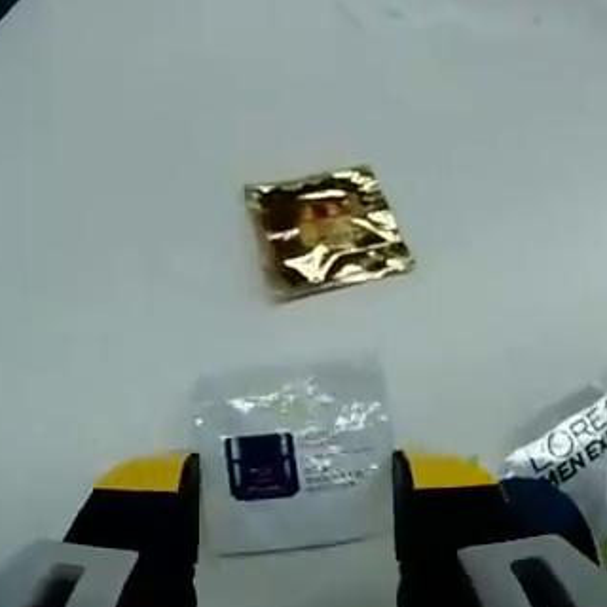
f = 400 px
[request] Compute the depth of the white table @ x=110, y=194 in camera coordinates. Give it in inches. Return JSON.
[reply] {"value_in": 7.5}
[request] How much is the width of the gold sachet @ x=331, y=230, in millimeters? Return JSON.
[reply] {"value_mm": 63}
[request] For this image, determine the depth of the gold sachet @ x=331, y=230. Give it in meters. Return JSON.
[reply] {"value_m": 0.175}
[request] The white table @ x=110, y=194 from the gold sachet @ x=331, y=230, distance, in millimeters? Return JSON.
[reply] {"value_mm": 114}
